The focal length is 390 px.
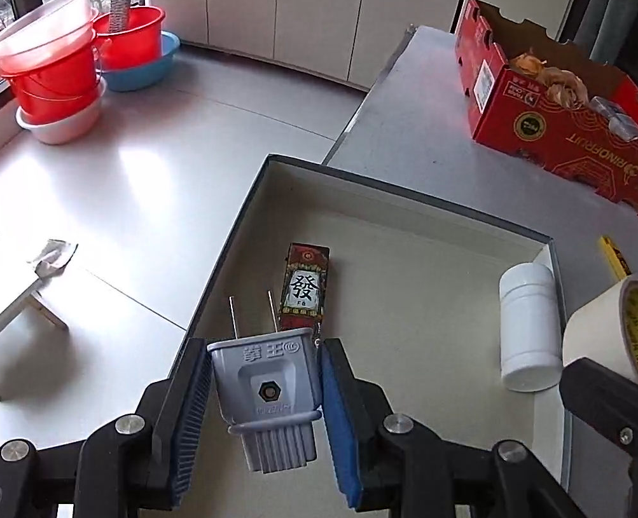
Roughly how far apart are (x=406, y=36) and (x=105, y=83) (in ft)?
3.669

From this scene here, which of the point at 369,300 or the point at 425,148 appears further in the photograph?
the point at 425,148

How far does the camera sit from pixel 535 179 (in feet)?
1.118

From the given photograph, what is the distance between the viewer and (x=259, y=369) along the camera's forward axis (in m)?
0.109

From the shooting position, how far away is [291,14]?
112.2cm

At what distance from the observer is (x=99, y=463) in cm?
5.9

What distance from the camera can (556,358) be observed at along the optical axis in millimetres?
183

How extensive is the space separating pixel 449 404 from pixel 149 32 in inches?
54.19

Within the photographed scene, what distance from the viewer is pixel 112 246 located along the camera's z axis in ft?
2.756

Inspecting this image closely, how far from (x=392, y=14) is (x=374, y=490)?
48.78 inches

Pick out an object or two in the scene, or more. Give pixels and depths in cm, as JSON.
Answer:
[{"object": "shallow white tray", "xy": [399, 200], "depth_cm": 24.5}, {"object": "grey two-pin plug", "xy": [266, 384], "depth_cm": 10.8}, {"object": "white bottle", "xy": [529, 324], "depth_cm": 19.3}, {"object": "red mahjong-print box", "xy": [305, 286], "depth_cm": 21.3}]

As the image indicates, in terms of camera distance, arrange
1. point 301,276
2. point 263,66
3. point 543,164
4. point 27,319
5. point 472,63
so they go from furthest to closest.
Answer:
point 263,66, point 27,319, point 472,63, point 543,164, point 301,276

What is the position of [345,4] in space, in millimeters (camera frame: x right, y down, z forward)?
(110, -786, 1029)

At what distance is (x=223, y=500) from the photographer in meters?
0.153

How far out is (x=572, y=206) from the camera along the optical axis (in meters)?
0.329

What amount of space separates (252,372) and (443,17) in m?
1.179

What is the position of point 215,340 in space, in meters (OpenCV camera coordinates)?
(-0.053, 0.043, 0.195)

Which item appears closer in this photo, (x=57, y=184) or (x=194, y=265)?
(x=194, y=265)
